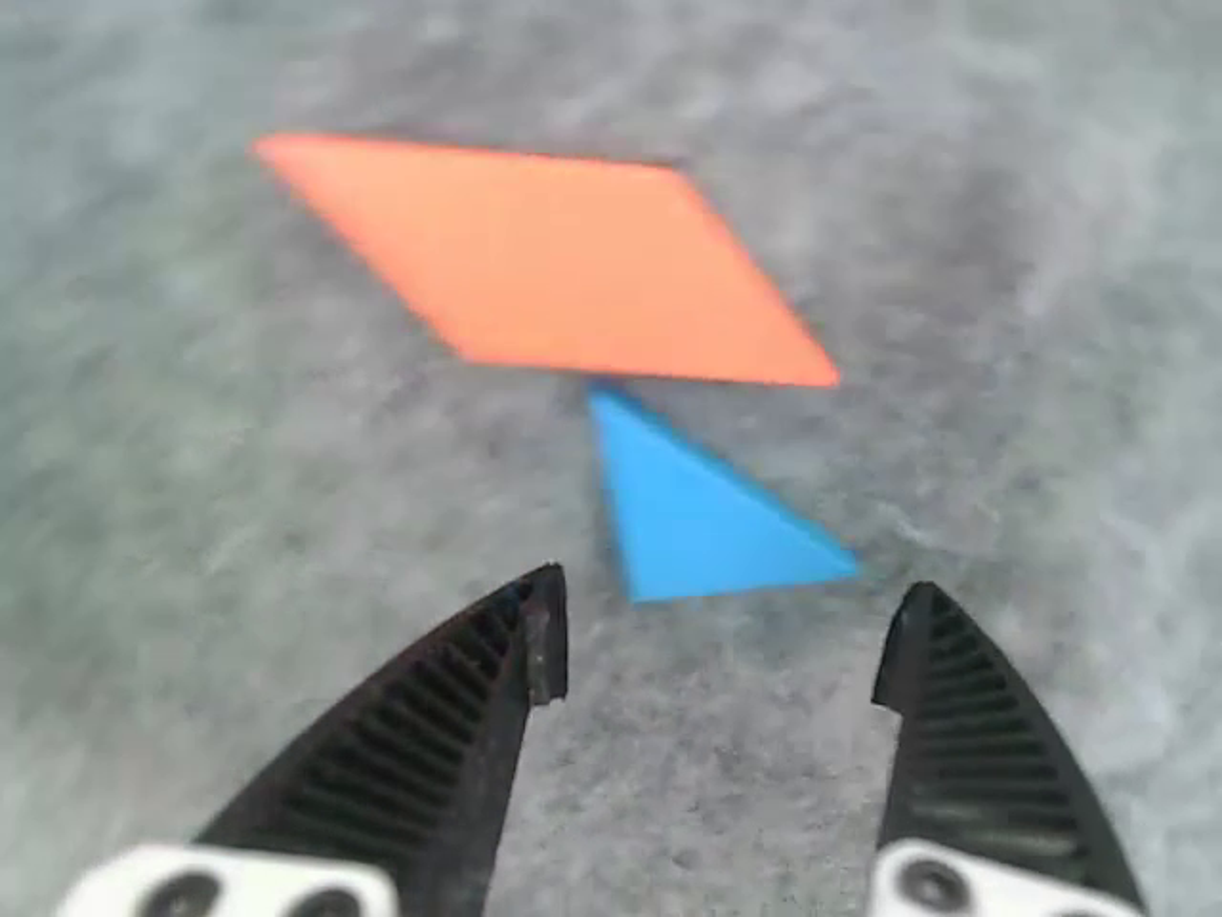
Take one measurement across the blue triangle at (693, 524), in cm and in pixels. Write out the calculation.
Actual size ≈ 2.6 cm
Edges: (642, 601), (732, 468)
Size in the image = √((732 − 642)² + (601 − 468)²) = 161 px
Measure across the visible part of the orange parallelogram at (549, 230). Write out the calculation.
Actual size ≈ 2.8 cm
Edges: (537, 366), (556, 156)
Size in the image = √((556 − 537)² + (366 − 156)²) = 211 px
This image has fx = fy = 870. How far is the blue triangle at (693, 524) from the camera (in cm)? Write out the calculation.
Depth = focal length × actual size ÷ size in the image = 870 × 2.6 ÷ 161 = 14.0 cm
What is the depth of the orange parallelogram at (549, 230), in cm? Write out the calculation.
Depth = focal length × actual size ÷ size in the image = 870 × 2.8 ÷ 211 = 11.5 cm
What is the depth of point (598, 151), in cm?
11.5
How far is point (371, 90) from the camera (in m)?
0.109
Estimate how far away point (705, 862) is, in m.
0.182
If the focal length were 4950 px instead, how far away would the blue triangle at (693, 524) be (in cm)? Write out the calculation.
Depth = focal length × actual size ÷ size in the image = 4950 × 2.6 ÷ 161 = 79.9 cm
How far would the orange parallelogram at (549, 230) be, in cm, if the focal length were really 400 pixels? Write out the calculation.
Depth = focal length × actual size ÷ size in the image = 400 × 2.8 ÷ 211 = 5.3 cm
